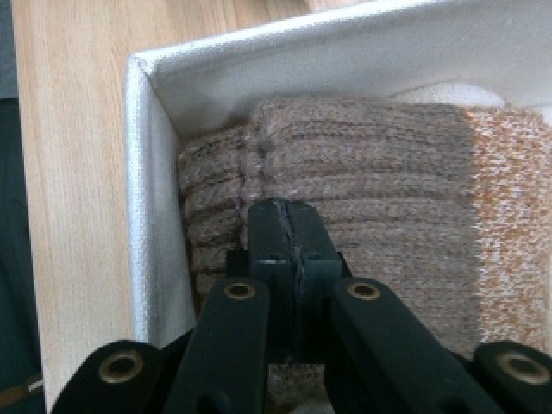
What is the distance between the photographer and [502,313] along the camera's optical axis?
4.84 inches

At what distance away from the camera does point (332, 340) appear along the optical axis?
0.08 meters

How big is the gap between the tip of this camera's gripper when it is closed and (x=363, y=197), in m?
0.03

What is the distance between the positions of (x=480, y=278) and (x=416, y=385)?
0.09 metres

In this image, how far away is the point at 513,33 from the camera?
0.392 feet

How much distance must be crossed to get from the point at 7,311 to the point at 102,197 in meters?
0.13

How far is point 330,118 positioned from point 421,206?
0.04m

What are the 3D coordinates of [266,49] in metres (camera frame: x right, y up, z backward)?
(-0.002, 0.039, -0.092)

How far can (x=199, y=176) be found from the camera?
0.359ft

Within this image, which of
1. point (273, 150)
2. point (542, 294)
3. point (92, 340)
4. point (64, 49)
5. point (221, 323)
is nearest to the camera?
point (221, 323)

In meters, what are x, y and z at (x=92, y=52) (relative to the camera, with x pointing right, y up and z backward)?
(-0.097, 0.082, -0.189)

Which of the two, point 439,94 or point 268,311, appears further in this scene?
point 439,94

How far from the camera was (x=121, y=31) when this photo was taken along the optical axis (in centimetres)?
19.2

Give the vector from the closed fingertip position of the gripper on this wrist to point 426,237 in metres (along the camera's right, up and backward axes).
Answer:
(0.048, -0.003, -0.010)

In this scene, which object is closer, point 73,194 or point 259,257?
point 259,257

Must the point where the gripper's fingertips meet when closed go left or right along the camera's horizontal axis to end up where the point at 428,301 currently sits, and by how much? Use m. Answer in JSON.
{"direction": "right", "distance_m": 0.043}

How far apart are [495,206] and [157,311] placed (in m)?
0.11

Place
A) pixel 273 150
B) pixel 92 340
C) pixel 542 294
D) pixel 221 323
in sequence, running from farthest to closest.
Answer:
1. pixel 92 340
2. pixel 542 294
3. pixel 273 150
4. pixel 221 323

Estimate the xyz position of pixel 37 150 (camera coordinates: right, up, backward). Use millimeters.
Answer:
(-120, 28, -179)

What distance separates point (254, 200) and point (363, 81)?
57mm

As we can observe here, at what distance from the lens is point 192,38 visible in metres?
0.19

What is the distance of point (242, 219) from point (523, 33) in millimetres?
104

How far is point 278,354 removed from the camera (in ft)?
0.27

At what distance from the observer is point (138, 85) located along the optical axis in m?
0.08

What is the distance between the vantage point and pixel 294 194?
0.10m

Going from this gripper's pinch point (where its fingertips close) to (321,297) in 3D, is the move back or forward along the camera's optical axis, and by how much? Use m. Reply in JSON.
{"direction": "back", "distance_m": 0.034}

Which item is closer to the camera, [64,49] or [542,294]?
[542,294]
